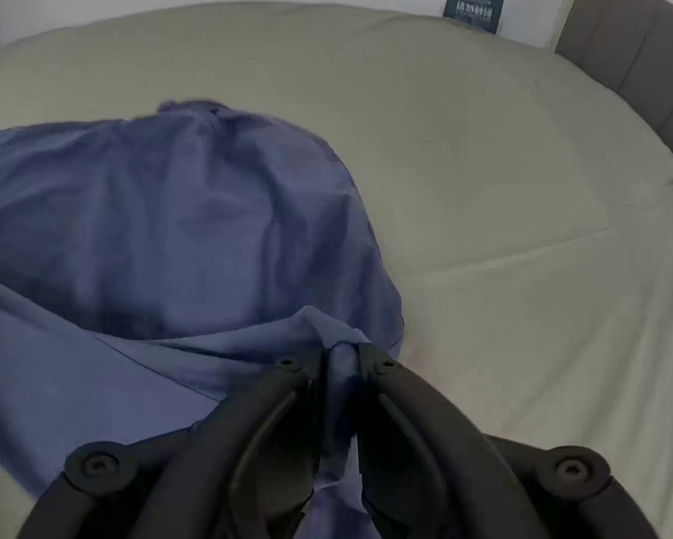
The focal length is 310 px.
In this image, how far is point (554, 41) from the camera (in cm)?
59.0

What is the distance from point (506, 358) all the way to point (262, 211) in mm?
179

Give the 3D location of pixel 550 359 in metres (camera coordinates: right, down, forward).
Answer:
(0.143, 0.068, 0.176)

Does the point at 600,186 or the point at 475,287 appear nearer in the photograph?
the point at 475,287

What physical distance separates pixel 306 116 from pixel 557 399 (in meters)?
0.33

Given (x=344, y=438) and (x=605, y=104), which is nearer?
(x=344, y=438)

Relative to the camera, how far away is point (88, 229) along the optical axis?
183mm

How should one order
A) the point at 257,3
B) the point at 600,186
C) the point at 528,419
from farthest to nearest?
1. the point at 257,3
2. the point at 600,186
3. the point at 528,419

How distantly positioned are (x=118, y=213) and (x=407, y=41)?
0.53m

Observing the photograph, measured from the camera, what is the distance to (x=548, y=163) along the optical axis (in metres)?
0.28

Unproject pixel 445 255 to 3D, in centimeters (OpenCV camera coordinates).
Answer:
(7.7, -0.8, 21.2)

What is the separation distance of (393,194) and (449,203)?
1.85 inches

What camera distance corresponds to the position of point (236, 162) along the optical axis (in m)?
0.20

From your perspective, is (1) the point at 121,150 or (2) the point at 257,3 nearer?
(1) the point at 121,150

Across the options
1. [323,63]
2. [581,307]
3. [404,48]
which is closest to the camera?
[581,307]

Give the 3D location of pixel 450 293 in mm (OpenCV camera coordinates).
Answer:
(75, 17, 198)

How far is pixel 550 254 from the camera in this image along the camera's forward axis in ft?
0.71

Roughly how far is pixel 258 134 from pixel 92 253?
15.0cm

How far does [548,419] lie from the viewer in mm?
157

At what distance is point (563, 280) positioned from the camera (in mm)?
205

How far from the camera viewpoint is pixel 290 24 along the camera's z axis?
0.45 meters

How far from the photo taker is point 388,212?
22.8 cm

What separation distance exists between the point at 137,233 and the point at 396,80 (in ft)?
1.15
